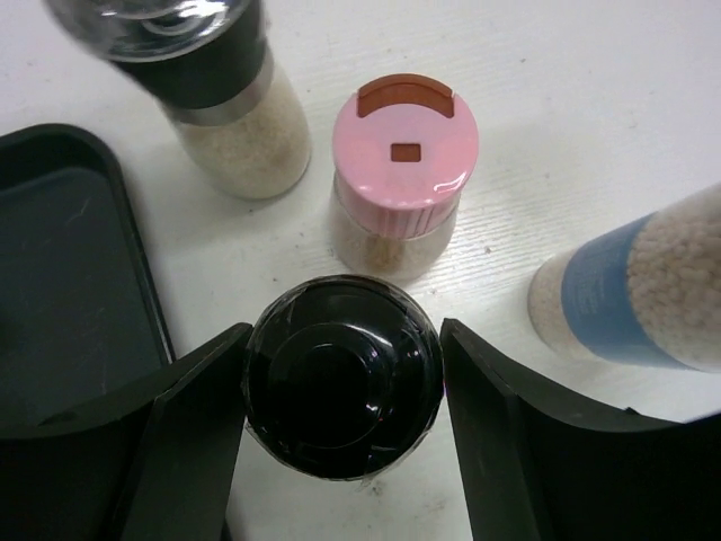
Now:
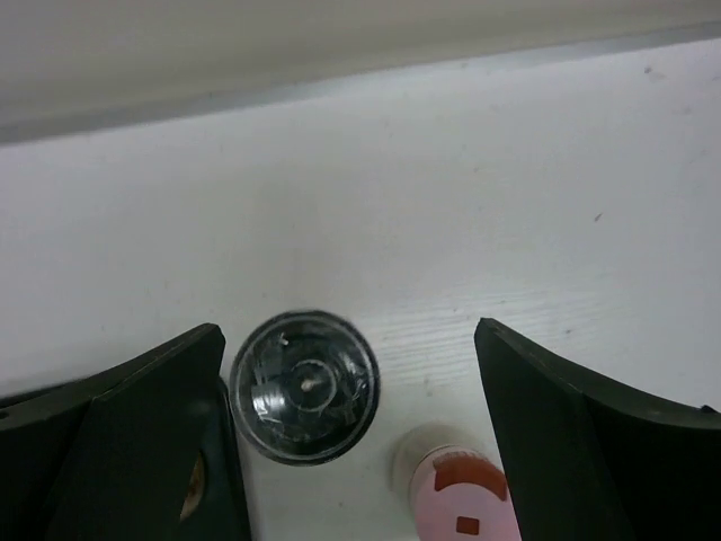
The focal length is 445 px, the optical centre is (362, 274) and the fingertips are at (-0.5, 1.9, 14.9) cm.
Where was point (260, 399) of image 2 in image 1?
out of view
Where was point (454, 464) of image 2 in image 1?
[382, 85]
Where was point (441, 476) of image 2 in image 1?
[365, 100]
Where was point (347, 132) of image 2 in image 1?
out of view
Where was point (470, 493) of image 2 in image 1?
[407, 114]
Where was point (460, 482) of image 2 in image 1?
[392, 104]
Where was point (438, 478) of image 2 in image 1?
[362, 102]
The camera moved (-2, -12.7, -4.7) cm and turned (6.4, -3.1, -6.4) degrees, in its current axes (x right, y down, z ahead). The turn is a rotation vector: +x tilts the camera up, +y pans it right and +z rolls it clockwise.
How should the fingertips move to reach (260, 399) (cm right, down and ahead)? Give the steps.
Match in image 1: out of view, so can't triangulate
Depth: about 18.2 cm
Right of the camera = (x - centre x) * depth / focal length = (260 - 362) * 18.2 / 445 = -4.2 cm
Down from the camera = (y - centre y) * depth / focal length = (399 - 274) * 18.2 / 445 = 5.1 cm
Offset = (right, down, depth) - fingertips = (-4.2, 5.1, 18.2) - (-0.5, 1.9, 14.9) = (-3.7, 3.2, 3.3) cm
Between the fingers? no
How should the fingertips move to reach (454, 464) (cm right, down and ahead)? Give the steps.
Match in image 1: (382, 85)
Lens distortion: small
Without the rotation = (382, 85) rotated by (-6.4, 3.1, 6.4) degrees = (422, 145)
Disparity in y = 145 - 464 = -319 px
Pixels from centre = 145 - 274 = -129 px
Depth = (focal length * move down - pixels from centre * move ahead) / disparity = (445 * (-12.7) - (-129) * (-4.7)) / (-319) = (-5651.5 - 606.3) / (-319) = -6257.8 / (-319) = 19.6 cm
Right of the camera = (x - centre x) * depth / focal length = (454 - 362) * 19.6 / 445 = 4.1 cm
Down from the camera = (y - centre y) * depth / focal length = (464 - 274) * 19.6 / 445 = 8.4 cm
Offset = (right, down, depth) - fingertips = (4.1, 8.4, 19.6) - (-0.5, 1.9, 14.9) = (4.6, 6.5, 4.7) cm
Between the fingers? no
